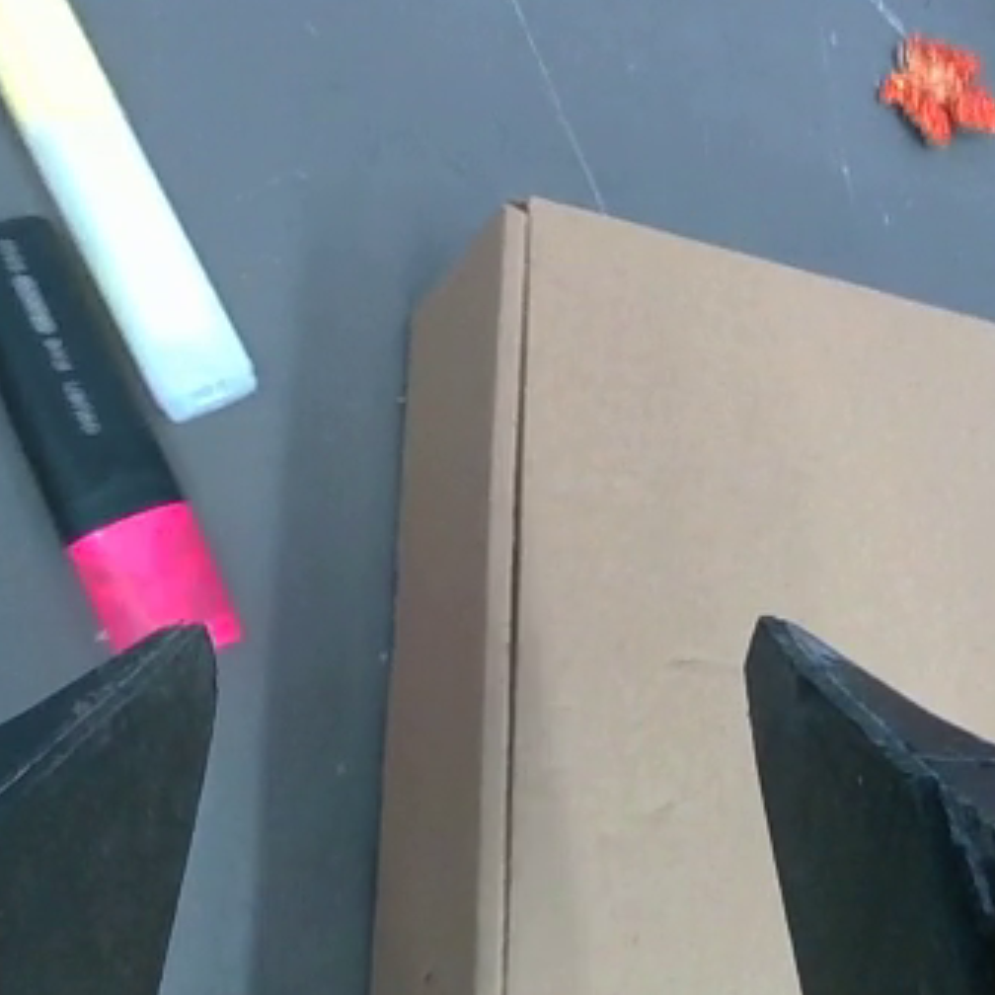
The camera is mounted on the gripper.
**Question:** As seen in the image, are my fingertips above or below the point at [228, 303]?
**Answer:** below

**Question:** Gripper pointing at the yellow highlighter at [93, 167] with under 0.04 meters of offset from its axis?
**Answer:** no

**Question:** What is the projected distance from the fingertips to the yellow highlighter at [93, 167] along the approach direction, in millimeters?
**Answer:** 143 millimeters

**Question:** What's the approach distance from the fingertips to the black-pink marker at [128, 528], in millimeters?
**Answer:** 69 millimeters

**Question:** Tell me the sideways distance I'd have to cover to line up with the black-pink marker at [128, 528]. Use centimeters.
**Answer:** 7 centimeters left

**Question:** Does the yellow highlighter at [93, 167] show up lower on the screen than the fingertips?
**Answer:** no

